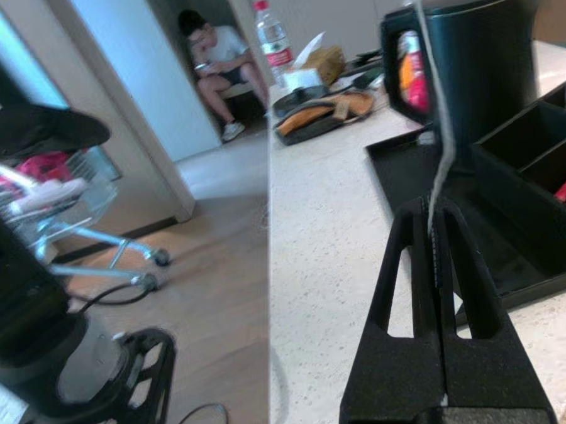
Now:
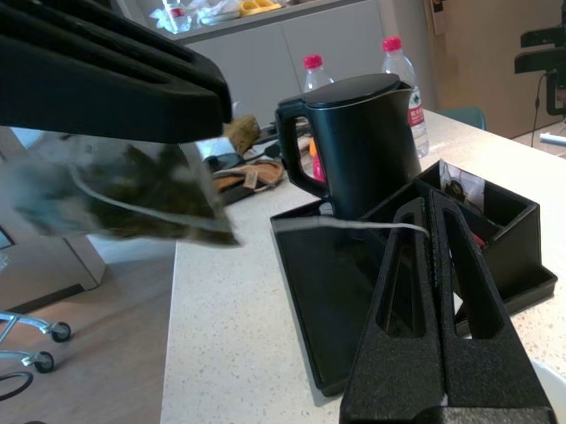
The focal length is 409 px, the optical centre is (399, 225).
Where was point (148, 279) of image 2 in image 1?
[232, 216]
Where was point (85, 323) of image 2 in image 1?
[180, 252]
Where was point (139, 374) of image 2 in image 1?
[227, 300]
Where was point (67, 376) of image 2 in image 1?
[167, 296]
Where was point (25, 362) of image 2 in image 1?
[134, 281]
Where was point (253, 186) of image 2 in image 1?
[343, 116]
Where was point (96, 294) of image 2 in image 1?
[188, 226]
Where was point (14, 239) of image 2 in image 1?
[122, 171]
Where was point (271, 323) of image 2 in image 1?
[374, 252]
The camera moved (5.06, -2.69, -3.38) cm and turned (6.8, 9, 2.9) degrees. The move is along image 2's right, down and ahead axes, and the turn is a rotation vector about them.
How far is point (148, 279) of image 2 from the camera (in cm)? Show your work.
Same point in image 1: (232, 216)
Lens distortion: small
Without the rotation = (232, 216) rotated by (-6.8, -9, -2.9) degrees = (151, 277)
Disparity in x = 151 − 148 = 3 px, too small to triangulate
Depth by eye ≈ 225.9 cm
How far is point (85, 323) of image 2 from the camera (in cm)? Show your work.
Same point in image 1: (180, 252)
Lens distortion: too large to triangulate
Depth by eye ≈ 203.2 cm
